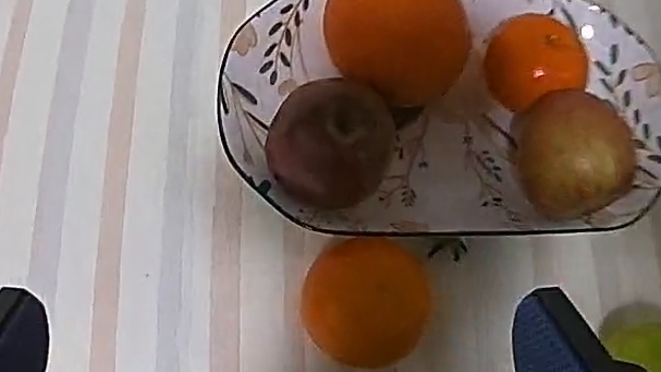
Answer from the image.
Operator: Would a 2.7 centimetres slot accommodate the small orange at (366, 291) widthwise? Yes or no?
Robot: No
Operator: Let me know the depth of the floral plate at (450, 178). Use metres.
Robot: The floral plate at (450, 178) sits about 0.362 metres away.
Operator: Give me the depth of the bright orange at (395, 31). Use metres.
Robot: Somewhere near 0.327 metres.
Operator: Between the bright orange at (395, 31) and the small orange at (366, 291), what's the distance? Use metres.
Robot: approx 0.127 metres
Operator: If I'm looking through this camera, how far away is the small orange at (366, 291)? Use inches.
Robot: 11.5 inches.
